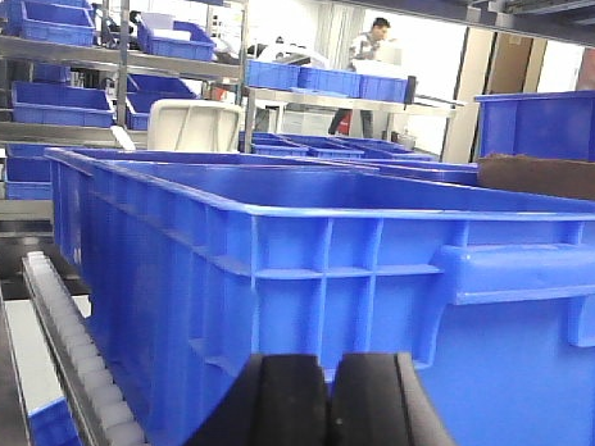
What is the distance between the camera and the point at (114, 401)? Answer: 48.8 centimeters
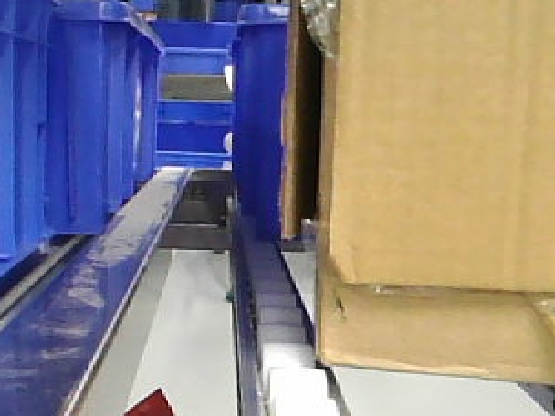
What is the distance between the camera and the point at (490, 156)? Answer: 33.3 centimeters
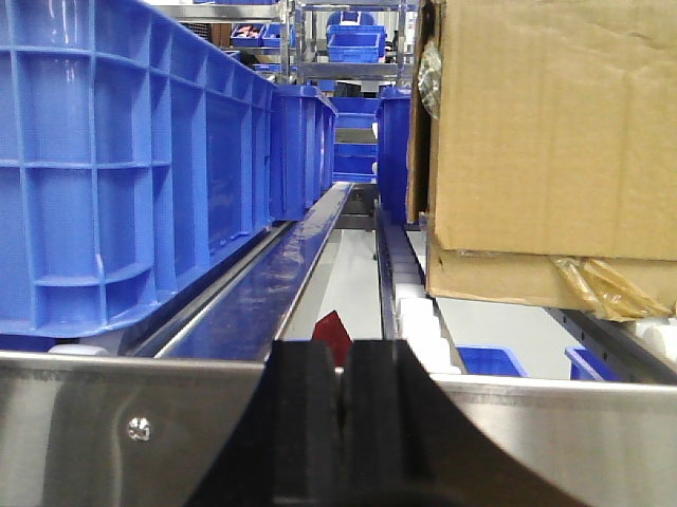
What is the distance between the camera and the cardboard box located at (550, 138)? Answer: 31.4 centimeters
